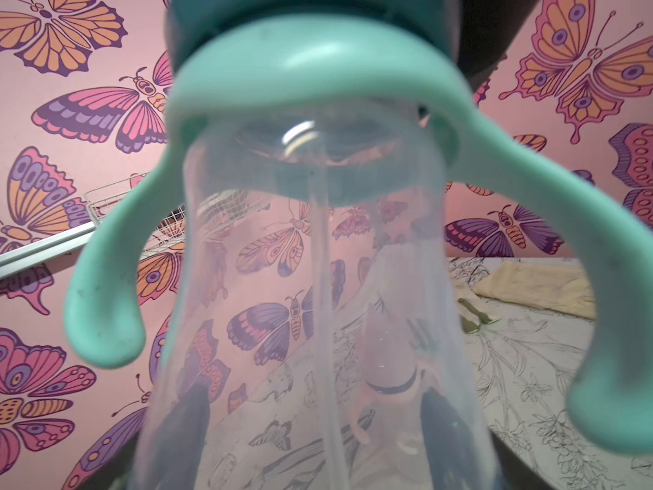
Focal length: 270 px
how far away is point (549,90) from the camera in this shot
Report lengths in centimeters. 50.9 centimeters
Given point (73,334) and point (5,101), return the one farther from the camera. point (5,101)
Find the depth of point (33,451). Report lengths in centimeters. 40.9 centimeters
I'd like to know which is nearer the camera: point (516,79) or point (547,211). point (547,211)
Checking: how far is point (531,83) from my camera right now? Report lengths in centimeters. 52.1 centimeters
